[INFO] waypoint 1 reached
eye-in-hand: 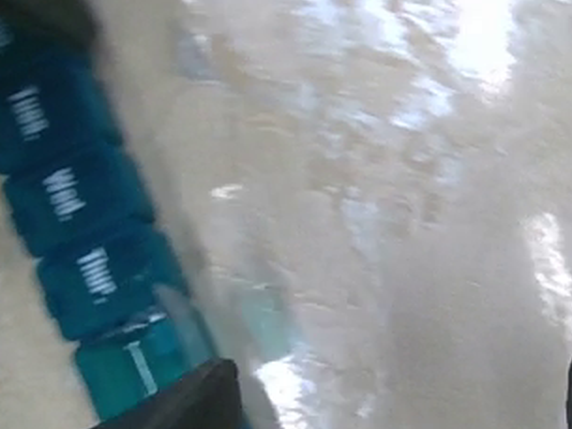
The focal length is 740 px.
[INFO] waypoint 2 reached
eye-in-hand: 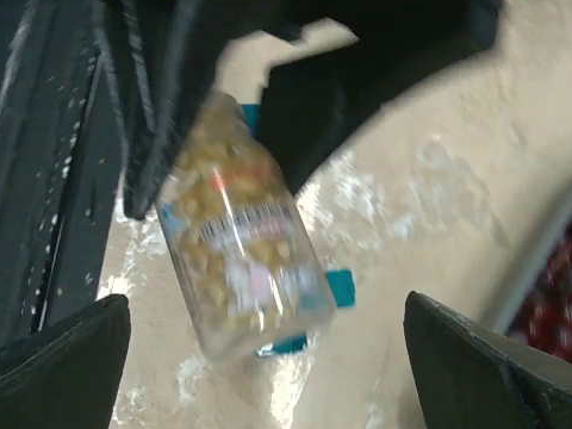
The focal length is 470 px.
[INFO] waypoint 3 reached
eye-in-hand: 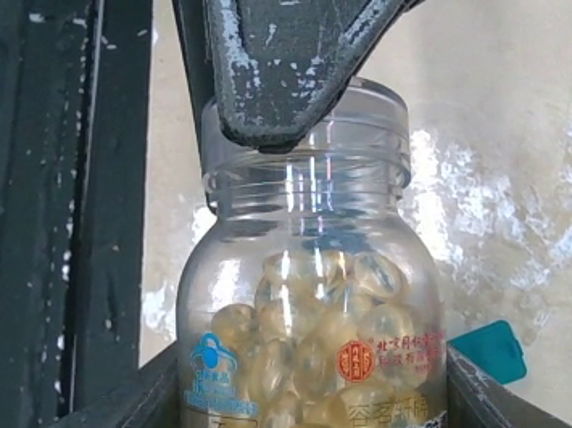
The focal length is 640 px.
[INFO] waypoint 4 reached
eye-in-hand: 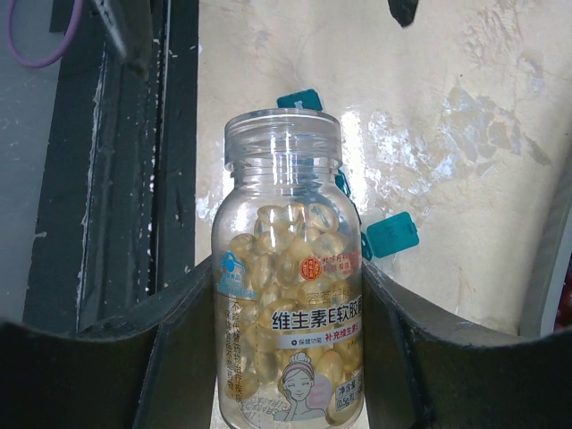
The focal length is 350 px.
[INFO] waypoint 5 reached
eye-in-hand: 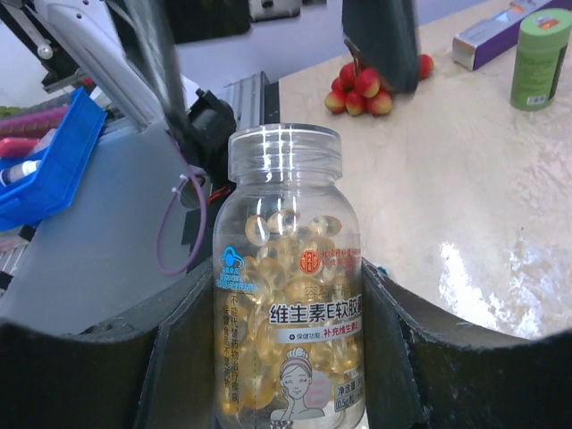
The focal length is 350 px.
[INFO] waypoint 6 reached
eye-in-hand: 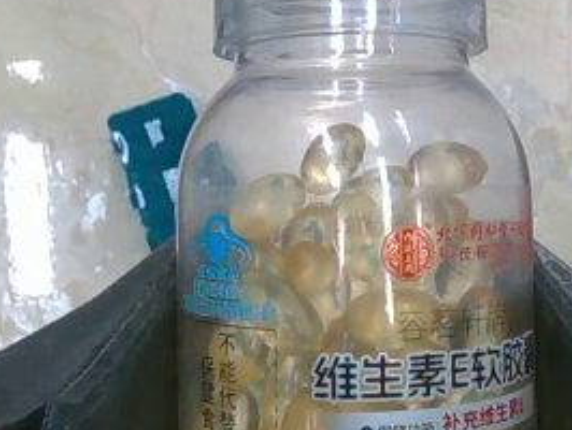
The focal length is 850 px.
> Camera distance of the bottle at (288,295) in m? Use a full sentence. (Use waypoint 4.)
Looking through the camera, the bottle at (288,295) is about 0.098 metres away.
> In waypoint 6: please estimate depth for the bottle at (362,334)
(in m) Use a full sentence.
From the look of it, the bottle at (362,334) is 0.099 metres from the camera.
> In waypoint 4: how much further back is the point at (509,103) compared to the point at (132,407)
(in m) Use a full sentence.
Depth-wise, the point at (509,103) exceeds the point at (132,407) by 0.281 metres.
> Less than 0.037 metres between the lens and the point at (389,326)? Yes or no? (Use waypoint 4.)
No
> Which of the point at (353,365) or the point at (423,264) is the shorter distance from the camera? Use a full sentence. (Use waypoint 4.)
Of the point at (423,264) and the point at (353,365), the one nearer the lens is the point at (353,365).
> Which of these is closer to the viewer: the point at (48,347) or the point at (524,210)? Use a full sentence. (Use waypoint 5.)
In the comparison between the point at (48,347) and the point at (524,210), the closer to the camera is the point at (48,347).
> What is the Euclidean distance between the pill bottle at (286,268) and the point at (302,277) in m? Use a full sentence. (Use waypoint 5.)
In the real scene, the pill bottle at (286,268) and the point at (302,277) are separated by 0.005 metres, point to point.
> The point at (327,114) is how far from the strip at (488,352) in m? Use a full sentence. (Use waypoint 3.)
The estimated distance from the point at (327,114) to the strip at (488,352) is 0.212 metres.
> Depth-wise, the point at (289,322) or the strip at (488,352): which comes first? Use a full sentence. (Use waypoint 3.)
Of the point at (289,322) and the strip at (488,352), the camera is closer to the point at (289,322).
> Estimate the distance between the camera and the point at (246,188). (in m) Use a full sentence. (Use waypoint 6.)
Measured from the camera, the point at (246,188) is 0.106 metres away.
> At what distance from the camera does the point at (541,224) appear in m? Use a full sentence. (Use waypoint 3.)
In camera coordinates, the point at (541,224) has a depth of 0.344 metres.
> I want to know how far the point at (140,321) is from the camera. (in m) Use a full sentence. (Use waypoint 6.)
From where the picture was taken, the point at (140,321) is about 0.105 metres away.
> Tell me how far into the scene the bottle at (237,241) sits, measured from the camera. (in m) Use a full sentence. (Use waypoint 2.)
Looking through the camera, the bottle at (237,241) is about 0.151 metres away.
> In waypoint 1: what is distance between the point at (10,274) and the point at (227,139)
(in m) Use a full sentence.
Between the point at (10,274) and the point at (227,139), the distance is 0.090 metres.
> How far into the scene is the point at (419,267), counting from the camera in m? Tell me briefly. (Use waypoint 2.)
The depth at the point at (419,267) is 0.397 metres.
